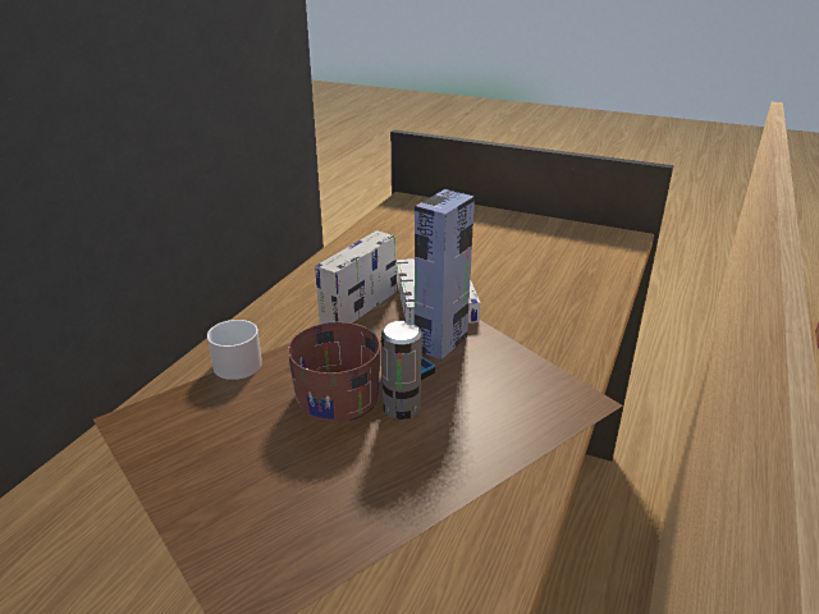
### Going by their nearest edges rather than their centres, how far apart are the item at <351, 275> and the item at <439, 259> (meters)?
0.13

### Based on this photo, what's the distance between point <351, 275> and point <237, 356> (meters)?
0.23

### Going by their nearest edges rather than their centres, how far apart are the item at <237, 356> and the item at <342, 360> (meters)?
0.08

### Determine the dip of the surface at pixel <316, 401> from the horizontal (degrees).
87

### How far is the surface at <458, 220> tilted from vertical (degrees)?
0

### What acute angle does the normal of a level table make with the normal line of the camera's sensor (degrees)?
59

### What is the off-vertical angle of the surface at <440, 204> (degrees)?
90

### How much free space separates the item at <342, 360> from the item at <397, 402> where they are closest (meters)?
0.01

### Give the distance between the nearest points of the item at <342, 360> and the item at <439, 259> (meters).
0.10

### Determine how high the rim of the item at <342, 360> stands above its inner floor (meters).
0.09

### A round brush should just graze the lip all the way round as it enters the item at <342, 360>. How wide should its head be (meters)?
0.12

